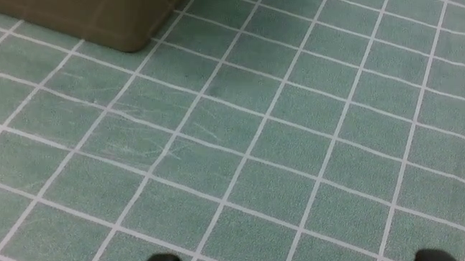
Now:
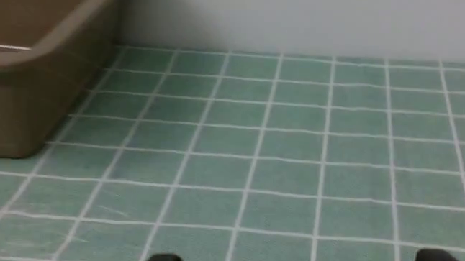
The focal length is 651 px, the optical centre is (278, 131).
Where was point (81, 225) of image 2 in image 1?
[177, 140]
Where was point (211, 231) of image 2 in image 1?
[295, 177]
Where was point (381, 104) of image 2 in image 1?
out of view
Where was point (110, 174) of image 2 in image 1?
[208, 89]
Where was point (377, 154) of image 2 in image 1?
out of view
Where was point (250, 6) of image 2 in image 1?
out of view
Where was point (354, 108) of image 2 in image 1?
[458, 63]
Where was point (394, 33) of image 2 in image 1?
out of view
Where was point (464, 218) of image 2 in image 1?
out of view
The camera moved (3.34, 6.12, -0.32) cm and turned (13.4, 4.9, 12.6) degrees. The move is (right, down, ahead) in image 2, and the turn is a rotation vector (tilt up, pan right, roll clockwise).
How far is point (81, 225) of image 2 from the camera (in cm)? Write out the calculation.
In image 1: (177, 140)
Lens distortion: small
Corrected for the turn = (177, 140) rotated by (-13.4, -4.9, -12.6) degrees = (137, 326)
Shift in y = 326 - 225 = 101 px
Pixels from centre = 326 - 131 = 195 px
Depth = (focal length * move down - pixels from centre * move ahead) / shift = (651 * 6.12 - 195 * (-0.32)) / 101 = (3984.12 - (-62.4)) / 101 = 4046.52 / 101 = 40.1 cm
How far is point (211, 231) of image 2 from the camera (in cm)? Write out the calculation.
In image 1: (295, 177)
Lens distortion: small
Corrected for the turn = (295, 177) rotated by (-13.4, -4.9, -12.6) degrees = (266, 336)
Shift in y = 336 - 231 = 105 px
Pixels from centre = 336 - 131 = 205 px
Depth = (focal length * move down - pixels from centre * move ahead) / shift = (651 * 6.12 - 205 * (-0.32)) / 105 = (3984.12 - (-65.6)) / 105 = 4049.72 / 105 = 38.6 cm
